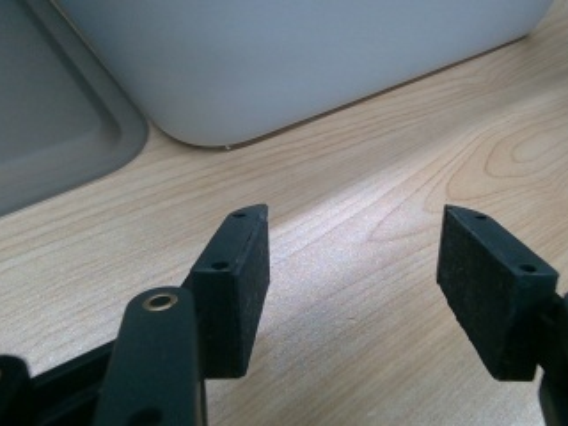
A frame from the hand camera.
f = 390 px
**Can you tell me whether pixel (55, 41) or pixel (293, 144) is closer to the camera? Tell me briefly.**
pixel (293, 144)

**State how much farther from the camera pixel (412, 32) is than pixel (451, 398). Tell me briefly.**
by 70 mm

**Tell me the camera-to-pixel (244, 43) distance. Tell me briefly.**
Roughly 130 mm from the viewpoint.

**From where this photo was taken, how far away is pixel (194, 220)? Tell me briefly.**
The depth is 142 mm.

